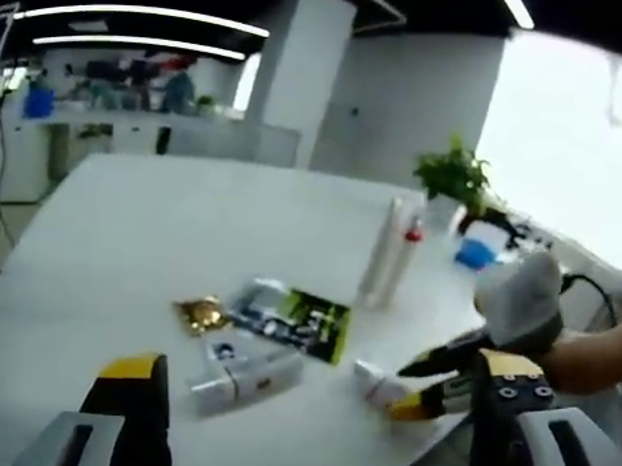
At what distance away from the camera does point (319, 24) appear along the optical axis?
2342 mm

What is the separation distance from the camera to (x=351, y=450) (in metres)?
0.203

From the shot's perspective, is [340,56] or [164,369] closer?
[164,369]

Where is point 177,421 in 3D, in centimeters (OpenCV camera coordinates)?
(-11.7, 16.4, 18.6)

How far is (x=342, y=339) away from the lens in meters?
0.352

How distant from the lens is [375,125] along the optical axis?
304.1 cm

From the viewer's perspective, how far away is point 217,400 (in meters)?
0.211

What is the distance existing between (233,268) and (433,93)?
2.853 metres

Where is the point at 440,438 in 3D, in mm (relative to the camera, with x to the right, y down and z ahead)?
(141, 224, 222)

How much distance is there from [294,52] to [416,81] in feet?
4.336

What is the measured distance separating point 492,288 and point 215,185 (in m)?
0.781

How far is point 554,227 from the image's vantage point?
1.654m

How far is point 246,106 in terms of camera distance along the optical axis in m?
2.895

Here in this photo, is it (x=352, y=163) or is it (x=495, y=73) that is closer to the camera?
(x=495, y=73)

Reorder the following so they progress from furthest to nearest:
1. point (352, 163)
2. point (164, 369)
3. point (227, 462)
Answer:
1. point (352, 163)
2. point (227, 462)
3. point (164, 369)

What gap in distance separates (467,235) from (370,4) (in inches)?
129.70

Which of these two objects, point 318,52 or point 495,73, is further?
point 318,52

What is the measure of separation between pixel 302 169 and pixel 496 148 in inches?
82.10

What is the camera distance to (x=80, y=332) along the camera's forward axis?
221mm

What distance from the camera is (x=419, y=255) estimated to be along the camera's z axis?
0.716 metres

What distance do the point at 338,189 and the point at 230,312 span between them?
90.1cm

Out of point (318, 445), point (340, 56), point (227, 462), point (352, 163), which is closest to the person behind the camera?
point (227, 462)

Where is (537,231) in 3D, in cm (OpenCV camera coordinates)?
(135.3, -1.3, 128.7)
